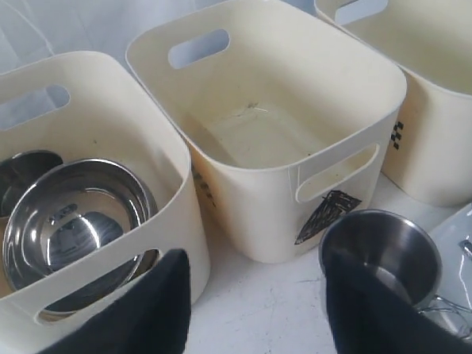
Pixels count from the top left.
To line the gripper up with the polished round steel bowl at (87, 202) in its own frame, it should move 14 centimeters left and 6 centimeters down.
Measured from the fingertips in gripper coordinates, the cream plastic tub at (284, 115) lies 4 centimeters right, 4 centimeters down and 40 centimeters forward.
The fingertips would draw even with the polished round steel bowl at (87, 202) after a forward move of 19 centimeters.
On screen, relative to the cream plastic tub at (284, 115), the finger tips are lower.
